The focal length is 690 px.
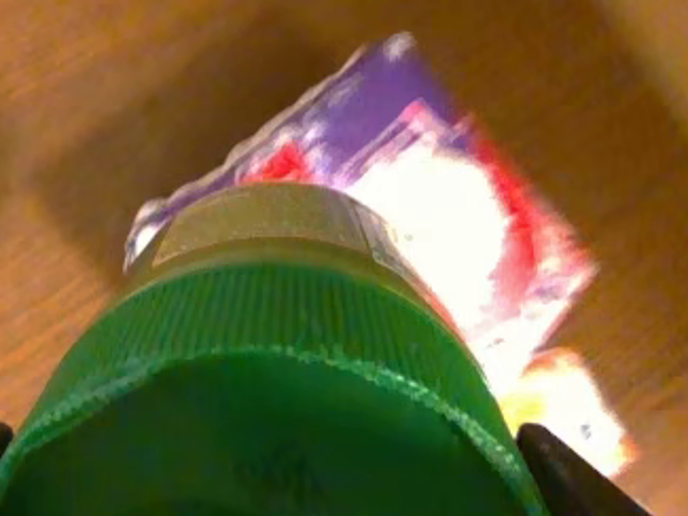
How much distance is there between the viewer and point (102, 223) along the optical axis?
262mm

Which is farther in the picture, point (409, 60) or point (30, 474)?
point (409, 60)

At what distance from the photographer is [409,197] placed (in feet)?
0.797

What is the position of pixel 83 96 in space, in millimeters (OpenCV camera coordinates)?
(-107, -66, 267)

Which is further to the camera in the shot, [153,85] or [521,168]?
[521,168]

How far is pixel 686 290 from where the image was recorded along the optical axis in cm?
37.4

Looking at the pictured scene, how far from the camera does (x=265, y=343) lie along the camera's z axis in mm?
66

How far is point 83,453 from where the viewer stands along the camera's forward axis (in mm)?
75

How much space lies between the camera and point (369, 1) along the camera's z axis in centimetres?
32.8

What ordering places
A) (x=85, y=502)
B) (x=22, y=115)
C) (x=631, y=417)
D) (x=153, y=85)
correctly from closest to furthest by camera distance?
(x=85, y=502)
(x=22, y=115)
(x=153, y=85)
(x=631, y=417)

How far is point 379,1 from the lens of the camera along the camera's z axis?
1.086ft

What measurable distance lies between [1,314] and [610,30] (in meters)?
0.339

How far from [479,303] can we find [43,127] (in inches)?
7.07

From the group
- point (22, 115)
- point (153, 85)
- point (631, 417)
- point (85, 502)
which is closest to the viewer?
point (85, 502)

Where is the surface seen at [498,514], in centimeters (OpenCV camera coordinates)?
(1.7, 2.9, 8.1)

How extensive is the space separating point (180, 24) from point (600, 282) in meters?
0.234

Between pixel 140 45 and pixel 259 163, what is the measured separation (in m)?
0.094

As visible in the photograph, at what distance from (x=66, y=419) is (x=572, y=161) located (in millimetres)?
332

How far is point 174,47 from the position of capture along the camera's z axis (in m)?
0.286

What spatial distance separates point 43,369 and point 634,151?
30.8cm

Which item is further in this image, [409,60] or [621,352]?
[621,352]

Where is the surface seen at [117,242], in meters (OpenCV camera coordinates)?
(-0.090, -0.006, 0.263)

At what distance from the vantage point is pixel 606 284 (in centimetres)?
35.5
